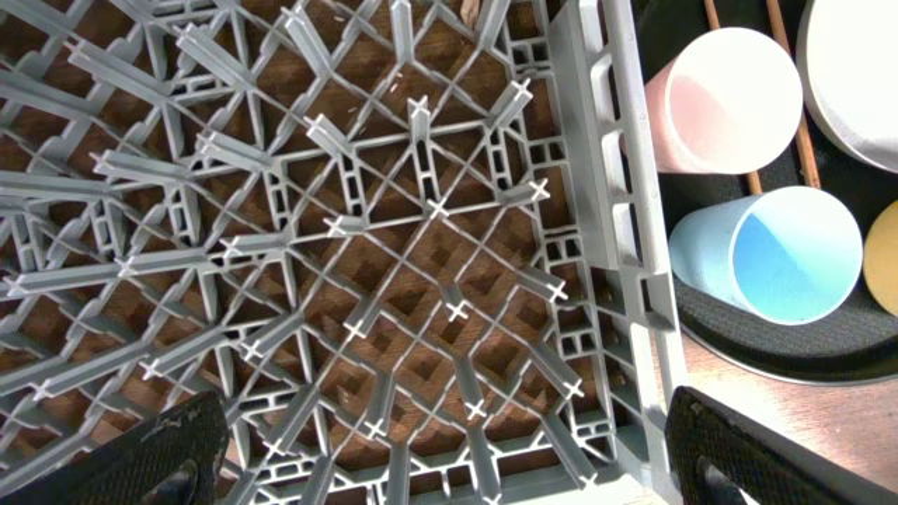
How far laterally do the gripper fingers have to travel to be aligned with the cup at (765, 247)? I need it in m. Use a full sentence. Laterally, the cup at (765, 247) lies away from the gripper tips by 0.208 meters right.
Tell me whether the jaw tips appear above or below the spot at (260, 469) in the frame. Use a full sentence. In the frame, the jaw tips are above the spot at (260, 469).
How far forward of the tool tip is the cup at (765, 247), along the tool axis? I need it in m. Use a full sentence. For the fingertips to be even with the cup at (765, 247), the arm must advance 0.198 meters.
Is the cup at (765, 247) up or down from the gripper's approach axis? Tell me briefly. The gripper should go down.
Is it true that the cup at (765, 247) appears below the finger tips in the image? No.
